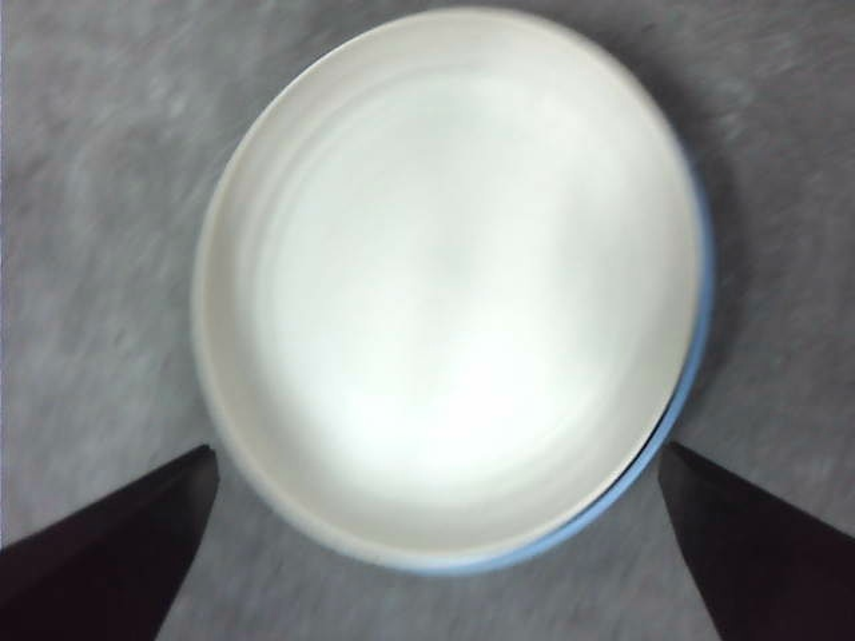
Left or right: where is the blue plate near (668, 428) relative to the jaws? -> Right.
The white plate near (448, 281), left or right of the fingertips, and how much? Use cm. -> 0.4 cm right.
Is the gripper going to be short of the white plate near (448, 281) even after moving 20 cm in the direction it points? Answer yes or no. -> No.
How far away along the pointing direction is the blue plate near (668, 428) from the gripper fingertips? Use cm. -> Roughly 6.6 cm.
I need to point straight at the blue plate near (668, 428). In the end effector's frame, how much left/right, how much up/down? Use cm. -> 7.4 cm right; 3.2 cm down.
